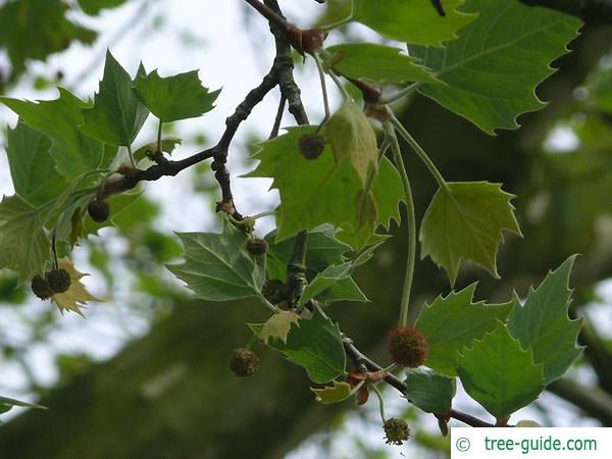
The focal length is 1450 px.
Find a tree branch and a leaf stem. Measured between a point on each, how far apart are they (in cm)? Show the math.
Tree branch: at (204, 154), depth ~ 55.5 cm
Leaf stem: at (409, 221), depth ~ 55.4 cm
Gap in the image plane ~ 8.2 cm
Depth gap = 55.5 - 55.4 = 0.1 cm
Total distance = sqrt(gap in the image plane**2 + depth gap**2) = sqrt(8.2**2 + 0.1**2) = 8.2 cm
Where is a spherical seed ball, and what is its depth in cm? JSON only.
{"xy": [407, 346], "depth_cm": 55.6}
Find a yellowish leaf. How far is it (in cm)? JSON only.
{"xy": [353, 139], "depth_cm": 49.6}
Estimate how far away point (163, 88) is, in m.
0.58
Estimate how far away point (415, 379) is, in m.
0.56
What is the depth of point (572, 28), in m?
0.56
